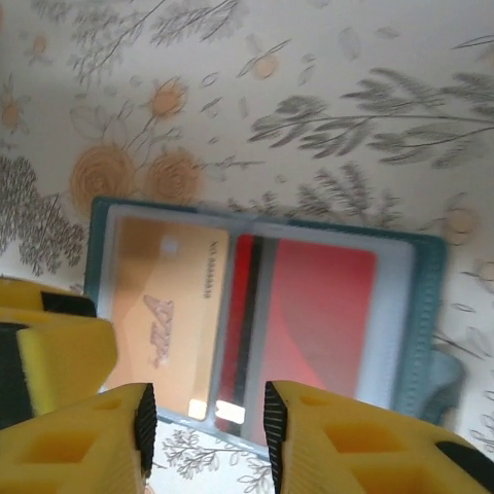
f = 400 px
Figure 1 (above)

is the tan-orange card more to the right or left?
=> left
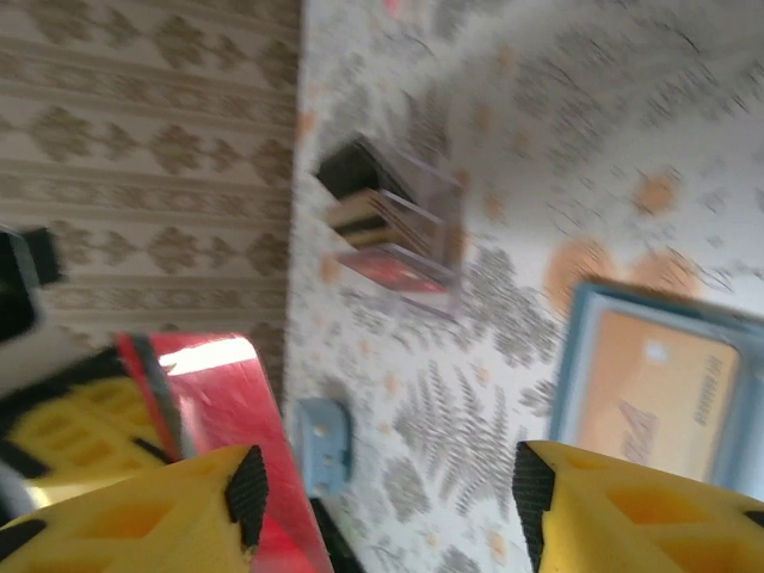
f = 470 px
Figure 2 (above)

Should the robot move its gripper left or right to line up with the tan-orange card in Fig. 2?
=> right
